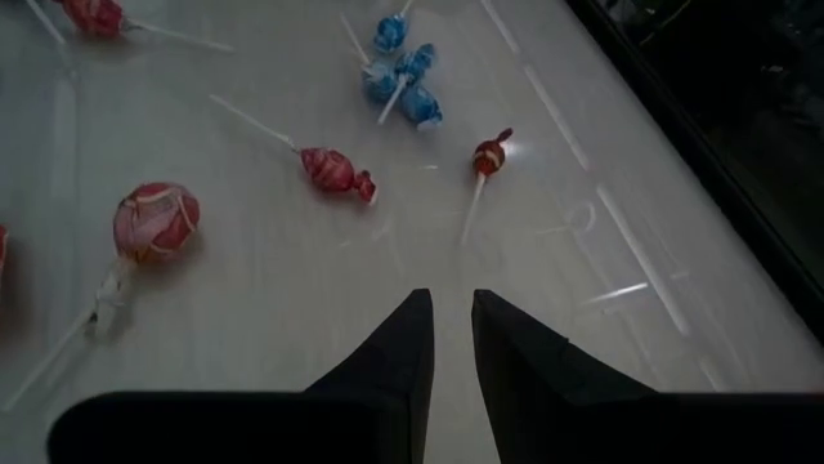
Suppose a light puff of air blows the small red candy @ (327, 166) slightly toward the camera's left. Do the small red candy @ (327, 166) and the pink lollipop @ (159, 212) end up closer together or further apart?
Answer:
closer together
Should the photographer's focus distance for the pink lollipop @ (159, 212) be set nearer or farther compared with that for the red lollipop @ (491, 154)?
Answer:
nearer
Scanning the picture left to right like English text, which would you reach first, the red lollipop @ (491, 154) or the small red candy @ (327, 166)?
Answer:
the small red candy
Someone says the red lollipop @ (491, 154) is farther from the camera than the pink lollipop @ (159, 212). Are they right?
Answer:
yes
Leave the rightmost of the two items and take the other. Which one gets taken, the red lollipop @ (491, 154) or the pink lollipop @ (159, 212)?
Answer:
the pink lollipop
